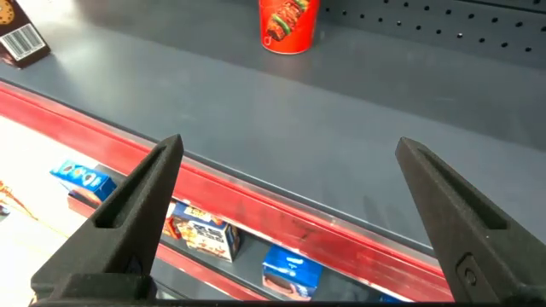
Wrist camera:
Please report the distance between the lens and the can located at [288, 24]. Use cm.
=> 31.7 cm.
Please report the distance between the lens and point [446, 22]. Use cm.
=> 35.5 cm.
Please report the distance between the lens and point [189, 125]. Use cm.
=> 26.1 cm.
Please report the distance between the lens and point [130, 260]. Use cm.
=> 7.5 cm.
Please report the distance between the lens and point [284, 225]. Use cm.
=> 22.2 cm.
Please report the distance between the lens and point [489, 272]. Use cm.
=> 7.1 cm.
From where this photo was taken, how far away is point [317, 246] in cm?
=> 21.8 cm.
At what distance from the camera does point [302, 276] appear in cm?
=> 39.5 cm.
